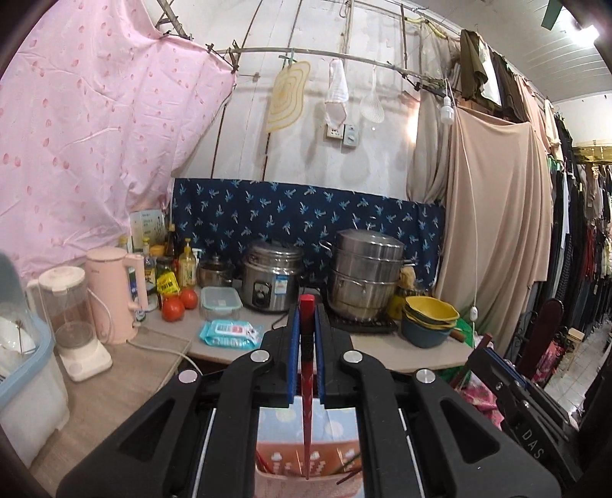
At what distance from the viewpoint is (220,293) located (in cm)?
85.7

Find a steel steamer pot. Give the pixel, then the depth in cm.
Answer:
[365, 280], 80.4 cm

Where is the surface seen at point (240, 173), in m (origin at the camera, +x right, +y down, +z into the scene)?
(-0.353, -0.399, 1.169)

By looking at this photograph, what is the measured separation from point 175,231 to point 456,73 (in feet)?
6.309

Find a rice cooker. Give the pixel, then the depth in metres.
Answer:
(272, 282), 0.867 metres

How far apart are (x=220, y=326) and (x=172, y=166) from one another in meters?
0.766

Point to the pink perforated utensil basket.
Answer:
(283,466)

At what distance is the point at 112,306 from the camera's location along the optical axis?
43.9cm

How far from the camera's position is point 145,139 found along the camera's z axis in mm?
714

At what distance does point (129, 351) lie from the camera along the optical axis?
0.445 meters

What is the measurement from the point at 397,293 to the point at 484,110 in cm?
126.2

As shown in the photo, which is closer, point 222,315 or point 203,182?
point 222,315

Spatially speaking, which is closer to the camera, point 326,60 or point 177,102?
point 177,102

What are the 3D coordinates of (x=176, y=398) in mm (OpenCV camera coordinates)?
(-41, 47, 55)

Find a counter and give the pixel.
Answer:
(383, 349)

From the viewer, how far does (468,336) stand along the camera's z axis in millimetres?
846

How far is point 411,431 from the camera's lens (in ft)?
0.181

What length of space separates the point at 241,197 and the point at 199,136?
424 millimetres

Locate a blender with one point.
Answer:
(71, 326)

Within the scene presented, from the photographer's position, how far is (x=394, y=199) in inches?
44.68

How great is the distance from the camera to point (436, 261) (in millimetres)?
1101

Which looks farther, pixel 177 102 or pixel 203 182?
pixel 203 182

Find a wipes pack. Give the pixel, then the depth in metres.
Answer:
[230, 334], 0.646 metres
